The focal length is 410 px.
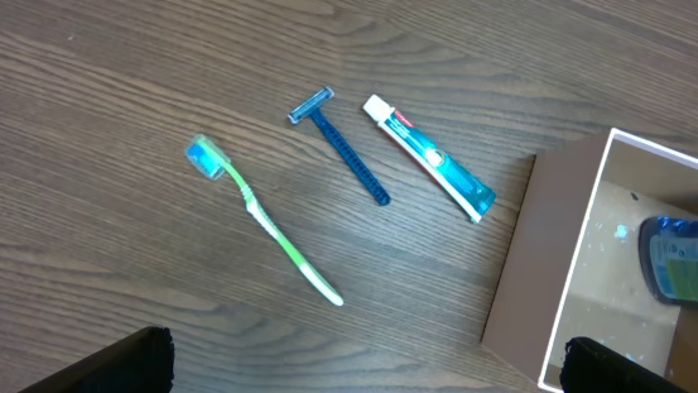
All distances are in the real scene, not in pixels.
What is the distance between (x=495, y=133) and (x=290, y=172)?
192 mm

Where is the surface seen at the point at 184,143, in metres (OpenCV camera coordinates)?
(-0.141, -0.046, 0.360)

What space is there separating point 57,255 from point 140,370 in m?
0.33

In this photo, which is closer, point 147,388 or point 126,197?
point 147,388

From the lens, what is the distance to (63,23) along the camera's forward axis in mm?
362

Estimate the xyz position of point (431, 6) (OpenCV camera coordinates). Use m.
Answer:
(0.077, -0.178, 0.385)

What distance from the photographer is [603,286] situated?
37.1 cm

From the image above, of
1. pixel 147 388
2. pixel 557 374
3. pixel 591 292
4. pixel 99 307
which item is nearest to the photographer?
pixel 147 388

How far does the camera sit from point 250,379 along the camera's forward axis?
34.6 cm

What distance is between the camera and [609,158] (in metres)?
0.32

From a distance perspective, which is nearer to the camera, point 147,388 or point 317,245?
point 147,388

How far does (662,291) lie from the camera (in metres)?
0.36

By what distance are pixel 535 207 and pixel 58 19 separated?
0.44 m

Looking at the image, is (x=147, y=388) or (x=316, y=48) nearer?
(x=147, y=388)

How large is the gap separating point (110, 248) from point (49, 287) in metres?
0.06

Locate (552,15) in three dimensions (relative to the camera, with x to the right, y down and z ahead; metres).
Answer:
(0.198, -0.176, 0.392)

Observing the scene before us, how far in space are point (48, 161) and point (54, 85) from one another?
65 mm

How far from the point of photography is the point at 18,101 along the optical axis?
35.4cm

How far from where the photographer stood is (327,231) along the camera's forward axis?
361 mm

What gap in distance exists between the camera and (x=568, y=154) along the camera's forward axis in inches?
12.65

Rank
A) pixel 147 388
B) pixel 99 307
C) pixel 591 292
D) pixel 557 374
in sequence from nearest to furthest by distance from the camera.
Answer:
pixel 147 388 → pixel 557 374 → pixel 99 307 → pixel 591 292

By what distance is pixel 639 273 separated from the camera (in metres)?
0.38

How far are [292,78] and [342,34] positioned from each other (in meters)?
0.06
